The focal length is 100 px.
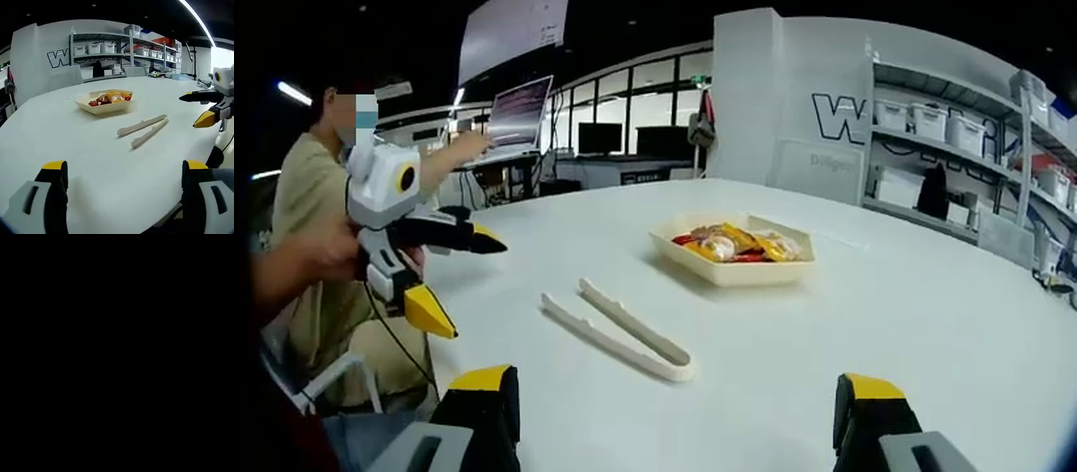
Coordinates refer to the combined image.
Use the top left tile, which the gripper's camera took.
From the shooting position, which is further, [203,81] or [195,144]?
[203,81]

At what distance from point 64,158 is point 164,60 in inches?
160.73

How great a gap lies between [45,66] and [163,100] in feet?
9.053

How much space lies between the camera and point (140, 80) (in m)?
1.020

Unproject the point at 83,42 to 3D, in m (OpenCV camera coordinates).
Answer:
(-0.944, -1.962, 2.127)

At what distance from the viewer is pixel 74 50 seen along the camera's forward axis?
5.703ft

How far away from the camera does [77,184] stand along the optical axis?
0.372 feet

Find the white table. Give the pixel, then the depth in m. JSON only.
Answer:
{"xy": [112, 161], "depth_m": 0.152}

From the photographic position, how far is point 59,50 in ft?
6.344

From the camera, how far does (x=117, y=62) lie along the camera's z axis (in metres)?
2.843

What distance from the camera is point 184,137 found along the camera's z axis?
0.595ft

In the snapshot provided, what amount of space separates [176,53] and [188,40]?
1273mm

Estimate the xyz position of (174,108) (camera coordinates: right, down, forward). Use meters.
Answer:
(0.198, -0.030, 0.318)

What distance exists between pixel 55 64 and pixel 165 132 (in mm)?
2833

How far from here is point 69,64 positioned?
223.6 centimetres

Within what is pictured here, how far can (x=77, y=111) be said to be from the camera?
1.125ft

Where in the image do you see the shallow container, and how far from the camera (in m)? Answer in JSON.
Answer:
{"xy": [104, 101], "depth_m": 0.318}

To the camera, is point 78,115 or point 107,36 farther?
point 107,36

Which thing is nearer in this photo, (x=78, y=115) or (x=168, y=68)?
(x=78, y=115)
